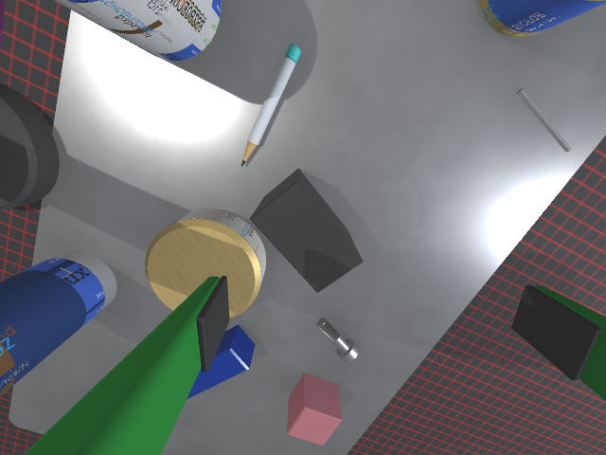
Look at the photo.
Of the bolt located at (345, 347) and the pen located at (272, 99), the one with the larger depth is the bolt.
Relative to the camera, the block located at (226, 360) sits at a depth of 21.7 cm.
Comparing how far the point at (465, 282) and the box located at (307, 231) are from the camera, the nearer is the box located at (307, 231).
